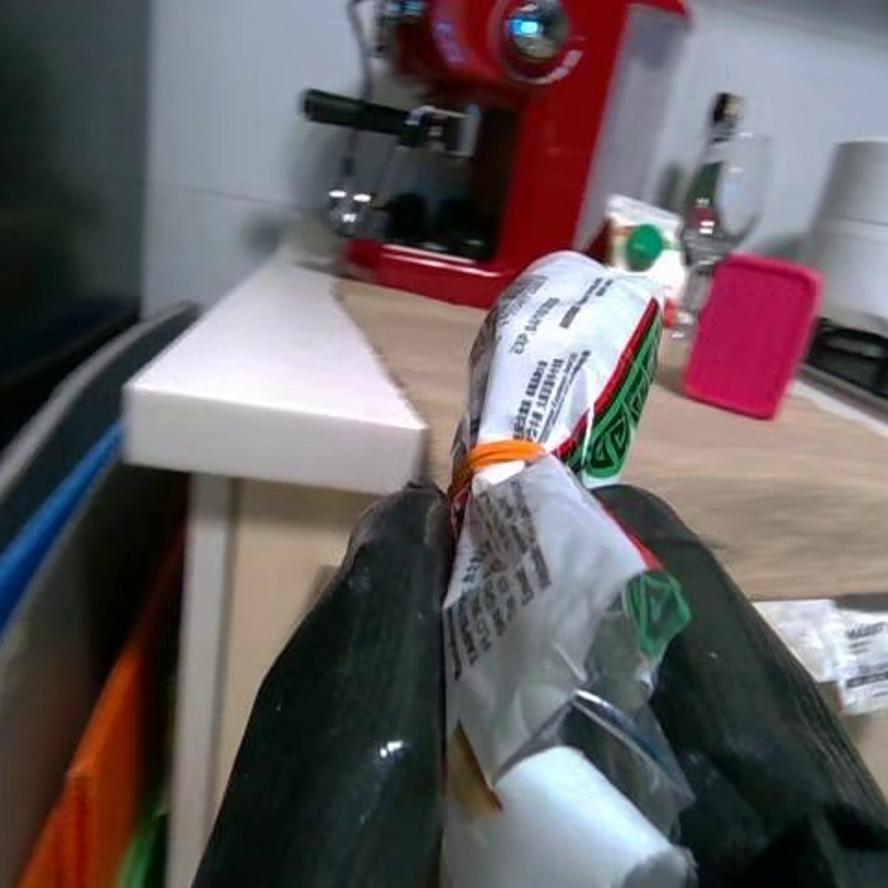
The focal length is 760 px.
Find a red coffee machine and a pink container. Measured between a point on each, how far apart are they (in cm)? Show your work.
Red coffee machine: pixel (535, 124), depth ≈ 61.9 cm
Pink container: pixel (757, 315), depth ≈ 45.3 cm
Difference in the image plane ≈ 22.0 cm
Depth difference = 61.9 - 45.3 = 16.6 cm
Straight-line distance = √(difference in the image plane² + depth difference²) = √(22.0² + 16.6²) = 27.6 cm
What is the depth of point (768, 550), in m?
0.360
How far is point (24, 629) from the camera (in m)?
0.302
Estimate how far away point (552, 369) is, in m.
0.092
